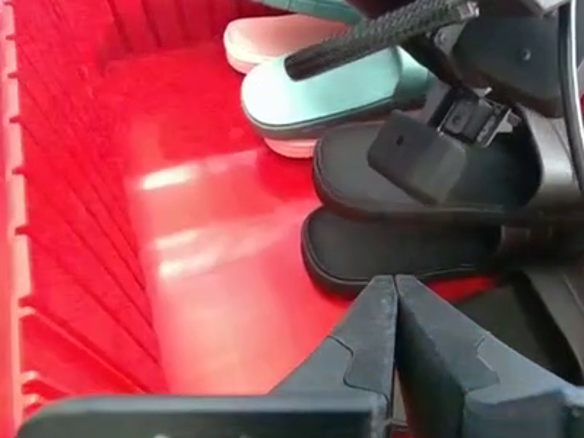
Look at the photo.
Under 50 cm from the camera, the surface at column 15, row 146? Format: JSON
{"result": true}
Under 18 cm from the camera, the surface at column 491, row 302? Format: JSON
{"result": false}
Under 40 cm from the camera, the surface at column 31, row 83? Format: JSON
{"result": true}
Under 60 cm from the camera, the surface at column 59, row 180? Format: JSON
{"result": true}
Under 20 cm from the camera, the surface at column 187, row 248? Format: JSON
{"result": false}
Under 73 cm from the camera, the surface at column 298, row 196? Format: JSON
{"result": true}
